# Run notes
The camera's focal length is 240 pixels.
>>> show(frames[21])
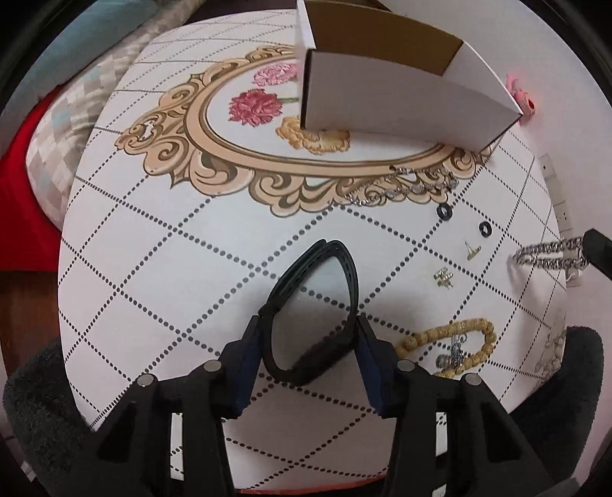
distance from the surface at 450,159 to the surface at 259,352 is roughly 20.4 centimeters
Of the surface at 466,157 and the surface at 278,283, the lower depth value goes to the surface at 278,283.
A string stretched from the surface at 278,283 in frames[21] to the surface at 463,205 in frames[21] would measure 15.5 centimeters.
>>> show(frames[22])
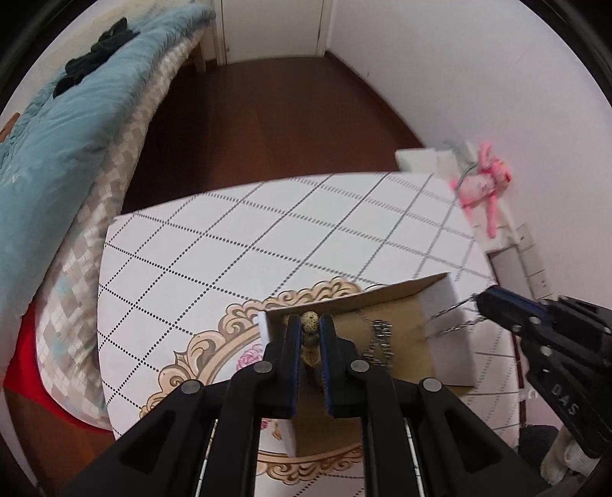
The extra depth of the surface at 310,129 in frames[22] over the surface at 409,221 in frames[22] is 71.9 centimeters.
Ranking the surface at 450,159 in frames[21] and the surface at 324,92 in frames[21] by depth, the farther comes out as the surface at 450,159 in frames[21].
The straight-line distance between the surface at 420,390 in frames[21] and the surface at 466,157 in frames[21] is 20.4 centimeters.
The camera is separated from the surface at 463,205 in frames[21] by 15.5 centimeters.
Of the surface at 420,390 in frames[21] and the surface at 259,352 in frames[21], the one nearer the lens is the surface at 420,390 in frames[21].
